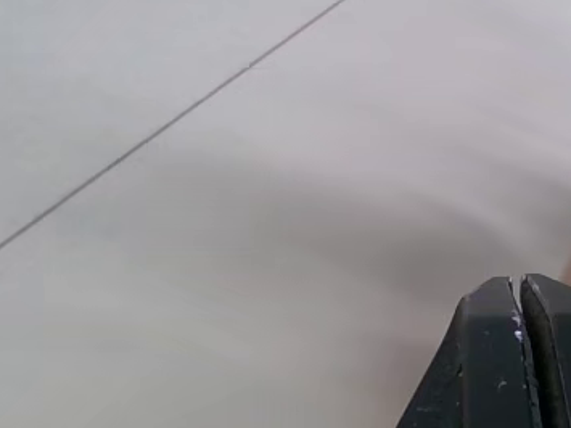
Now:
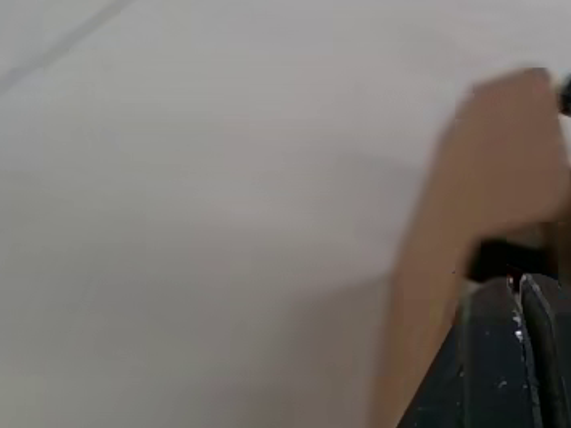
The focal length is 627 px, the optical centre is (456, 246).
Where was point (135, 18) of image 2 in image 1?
[242, 75]
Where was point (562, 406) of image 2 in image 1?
on the gripper
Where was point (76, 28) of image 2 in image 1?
[191, 84]
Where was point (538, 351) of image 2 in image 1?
on the gripper
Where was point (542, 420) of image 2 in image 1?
on the gripper
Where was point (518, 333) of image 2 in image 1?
on the gripper
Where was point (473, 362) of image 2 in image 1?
on the gripper
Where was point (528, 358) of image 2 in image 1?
on the gripper
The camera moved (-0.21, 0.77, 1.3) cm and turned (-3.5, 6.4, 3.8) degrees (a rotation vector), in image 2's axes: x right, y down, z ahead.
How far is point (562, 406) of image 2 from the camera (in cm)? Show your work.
Same point in image 1: it moves with the camera, so can't triangulate
Depth: about 6.3 cm
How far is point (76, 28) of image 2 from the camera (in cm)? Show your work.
Same point in image 1: (191, 84)
Lens distortion: too large to triangulate
Depth: about 27.0 cm
